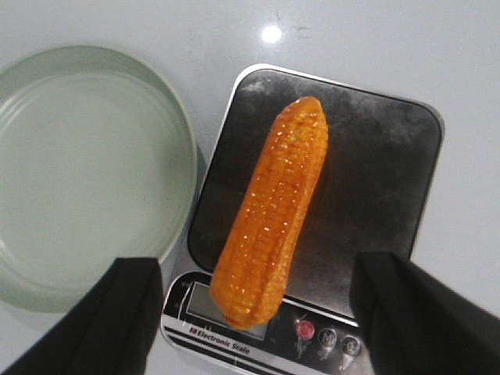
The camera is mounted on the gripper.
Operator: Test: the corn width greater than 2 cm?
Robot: yes
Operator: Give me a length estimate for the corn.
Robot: 13.7 cm
